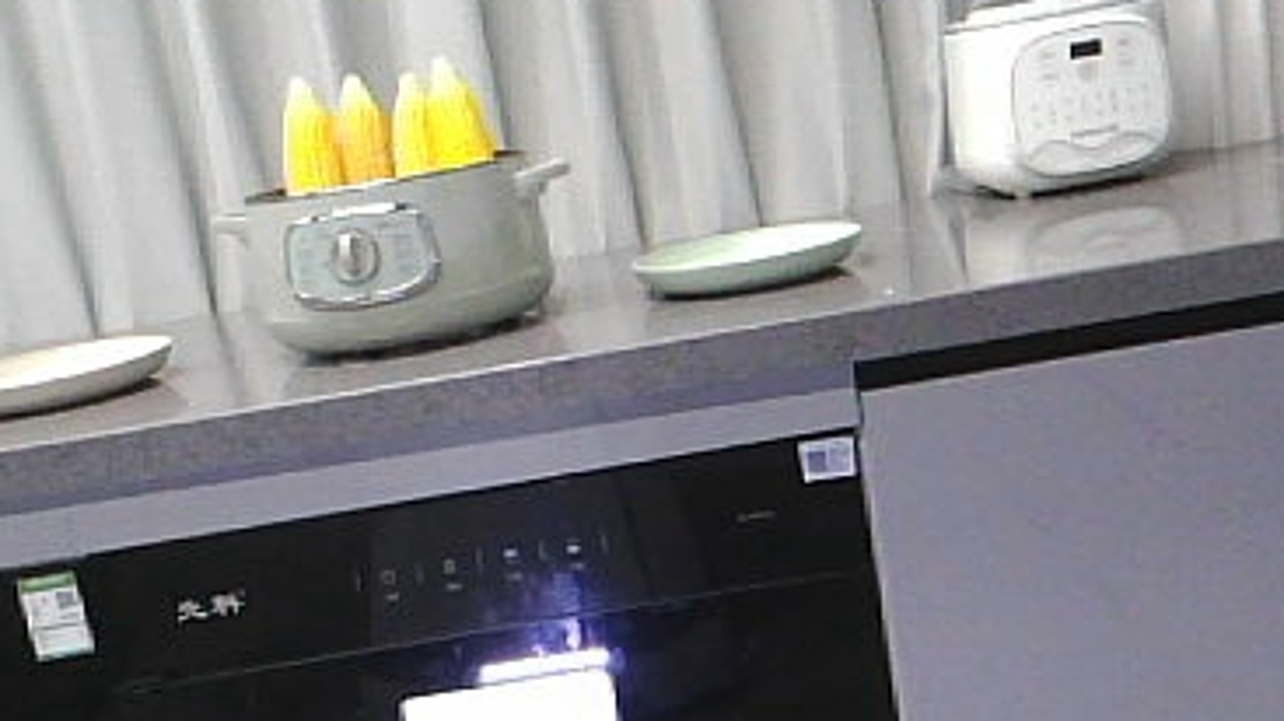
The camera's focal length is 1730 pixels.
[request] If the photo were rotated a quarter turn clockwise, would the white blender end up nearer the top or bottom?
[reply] bottom
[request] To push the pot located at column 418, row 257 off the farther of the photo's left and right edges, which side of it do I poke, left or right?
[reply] left
